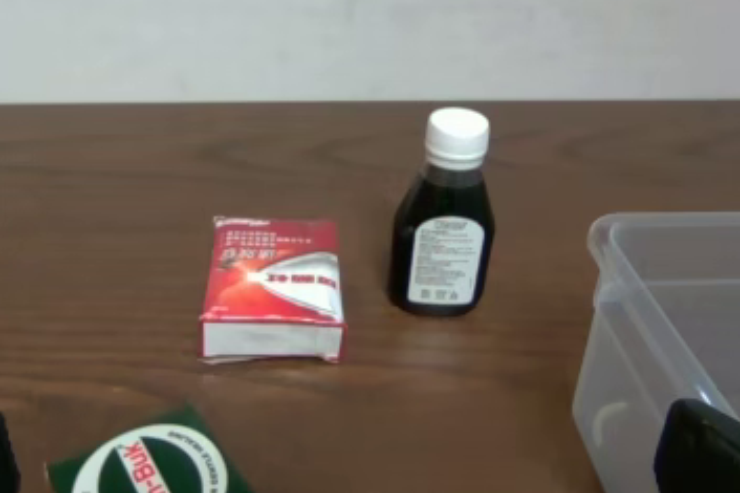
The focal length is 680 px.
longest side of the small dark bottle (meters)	0.114
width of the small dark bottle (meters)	0.048
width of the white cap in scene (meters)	0.029
